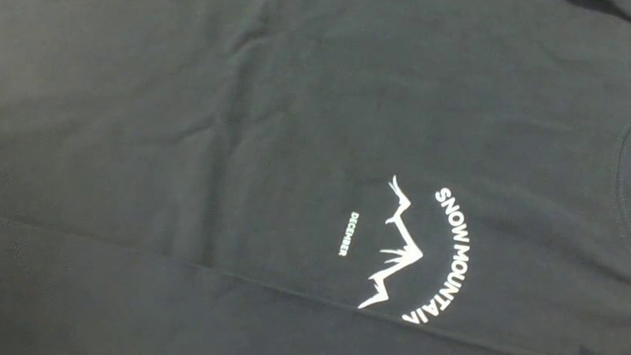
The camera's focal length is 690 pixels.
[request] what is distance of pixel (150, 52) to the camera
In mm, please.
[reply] 459
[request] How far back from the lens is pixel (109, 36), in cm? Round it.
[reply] 46
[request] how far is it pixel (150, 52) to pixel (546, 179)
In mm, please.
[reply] 262
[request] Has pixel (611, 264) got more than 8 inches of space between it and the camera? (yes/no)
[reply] Yes
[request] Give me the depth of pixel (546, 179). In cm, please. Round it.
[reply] 41
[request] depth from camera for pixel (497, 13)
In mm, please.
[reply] 467
